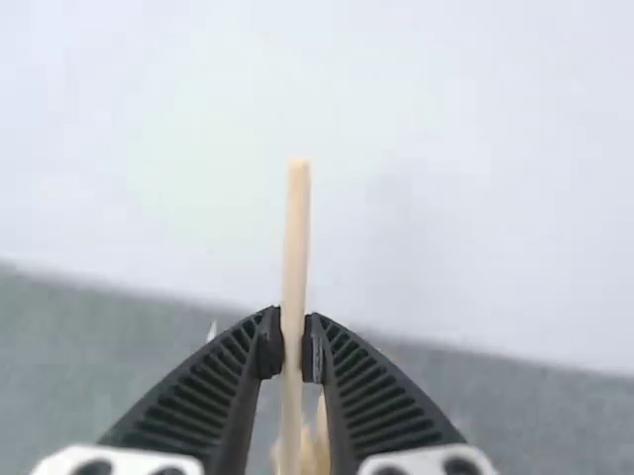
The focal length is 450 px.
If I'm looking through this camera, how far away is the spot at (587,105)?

Around 13.7 inches.

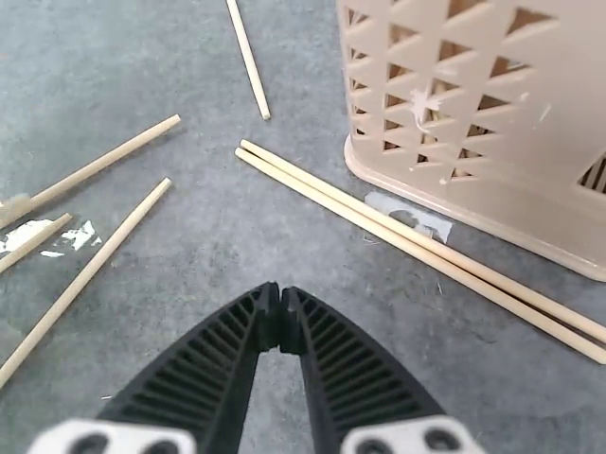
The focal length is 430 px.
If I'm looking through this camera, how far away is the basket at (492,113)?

Around 5.4 inches.

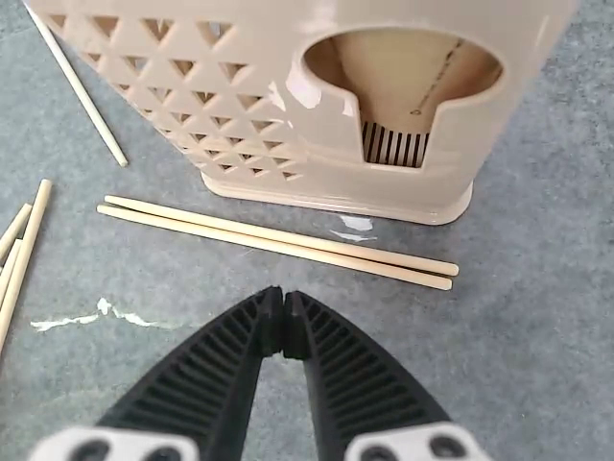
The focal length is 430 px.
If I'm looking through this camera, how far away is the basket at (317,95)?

Around 5.1 inches.

